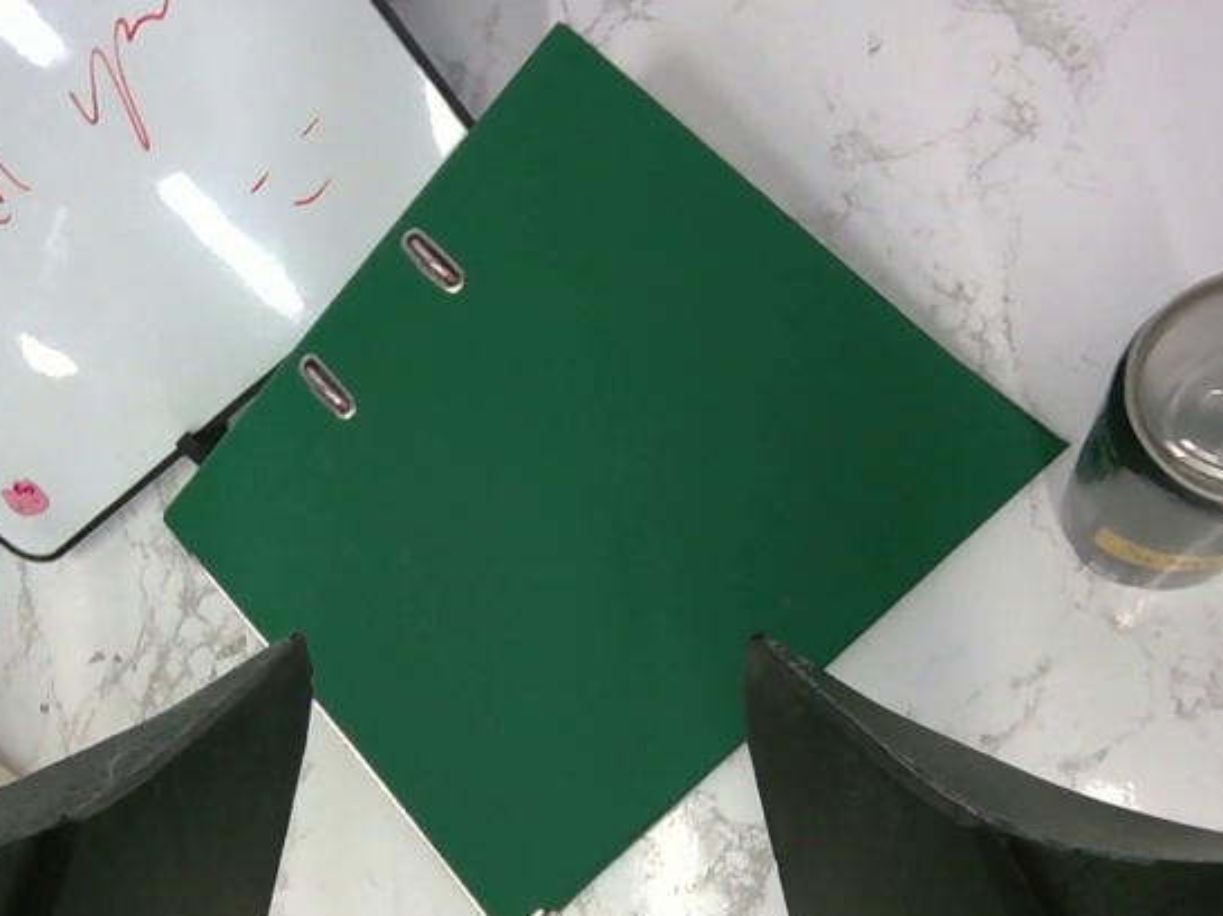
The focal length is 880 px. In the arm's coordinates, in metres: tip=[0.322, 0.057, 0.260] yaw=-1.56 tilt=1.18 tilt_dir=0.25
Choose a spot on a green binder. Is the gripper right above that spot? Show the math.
Green binder: at (601, 431)
Where the gripper would land: (820, 718)
Offset right in the picture ≈ -0.076 m
Offset up in the picture ≈ 0.125 m
Picture right, in the arm's axes = (cos(yaw), sin(yaw)) = (cos(-1.56), sin(-1.56)) = (0.011, -1.000)
Picture up, in the arm's axes = (-sin(yaw), cos(yaw)) = (1.000, 0.011)
Move = offset right × picture right + offset up × picture up = -0.076 × (0.011, -1.000) + 0.125 × (1.000, 0.011) = (0.124, 0.077) m
Target = tip + move = (0.322, 0.057) + (0.124, 0.077) = (0.446, 0.134) m
Length of the move = √(0.124² + 0.077²) = 0.146 m
Lined up (within 0.02 m)? 0.146 ≥ 0.02, so no
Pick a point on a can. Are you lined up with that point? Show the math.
Can: at (1159, 502)
Where the gripper would land: (820, 718)
Offset right in the picture ≈ 0.108 m
Offset up in the picture ≈ 0.042 m
Picture right, in the arm's axes = (cos(yaw), sin(yaw)) = (cos(-1.56), sin(-1.56)) = (0.011, -1.000)
Picture up, in the arm's axes = (-sin(yaw), cos(yaw)) = (1.000, 0.011)
Move = offset right × picture right + offset up × picture up = 0.108 × (0.011, -1.000) + 0.042 × (1.000, 0.011) = (0.043, -0.108) m
Target = tip + move = (0.322, 0.057) + (0.043, -0.108) = (0.365, -0.051) m
Length of the move = √(0.043² + (-0.108)²) = 0.116 m
Lined up (within 0.02 m)? 0.116 ≥ 0.02, so no
